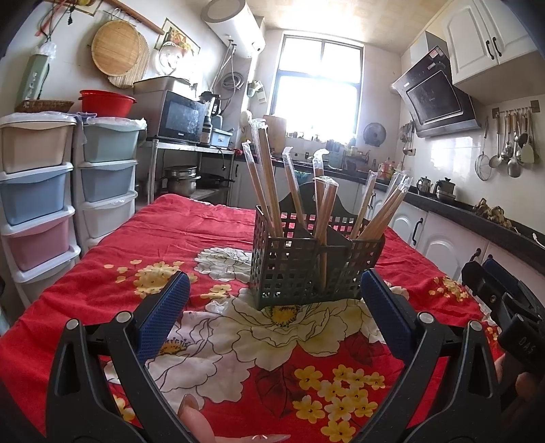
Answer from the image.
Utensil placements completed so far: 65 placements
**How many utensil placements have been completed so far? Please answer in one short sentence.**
A total of 65 placements have been completed so far.

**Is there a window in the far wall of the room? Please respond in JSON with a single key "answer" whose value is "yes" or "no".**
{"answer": "yes"}

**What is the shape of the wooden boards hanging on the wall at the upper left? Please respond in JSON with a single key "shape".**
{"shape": "round"}

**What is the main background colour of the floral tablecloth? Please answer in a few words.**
Bright red

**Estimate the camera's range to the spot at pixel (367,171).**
2184 mm.

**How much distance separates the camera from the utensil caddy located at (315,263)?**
249 mm.

